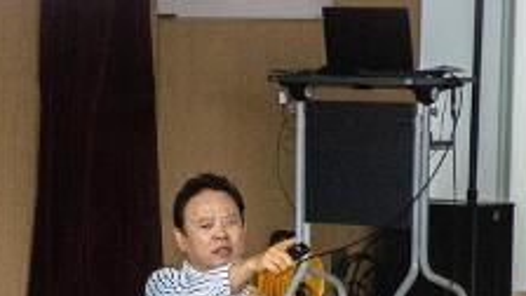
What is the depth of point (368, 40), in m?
12.577
